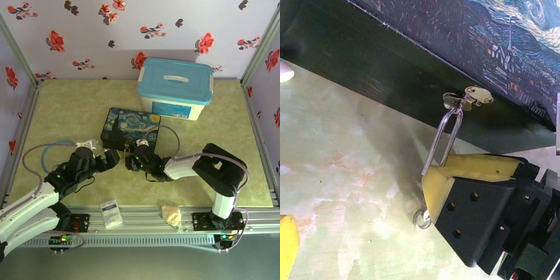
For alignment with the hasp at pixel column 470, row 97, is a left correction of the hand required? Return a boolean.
False
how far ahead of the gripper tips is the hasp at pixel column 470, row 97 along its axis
Around 10.0 cm
